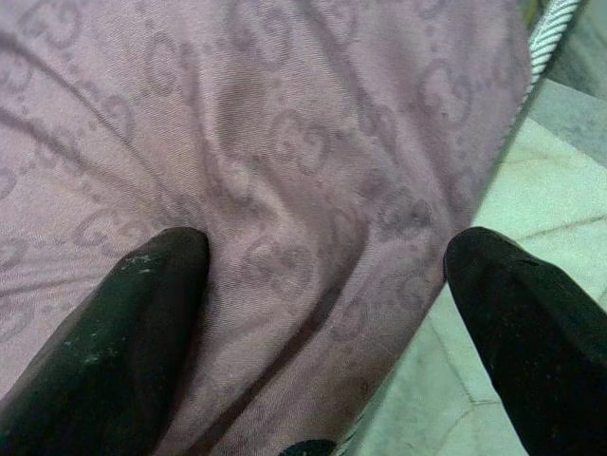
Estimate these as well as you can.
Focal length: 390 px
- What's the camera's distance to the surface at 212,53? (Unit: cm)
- Roughly 9.3 cm.
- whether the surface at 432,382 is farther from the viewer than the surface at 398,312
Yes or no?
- yes
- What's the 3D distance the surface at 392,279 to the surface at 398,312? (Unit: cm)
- Around 0.8 cm.
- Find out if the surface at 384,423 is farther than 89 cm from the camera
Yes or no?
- no
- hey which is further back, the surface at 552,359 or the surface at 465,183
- The surface at 465,183 sits farther back.
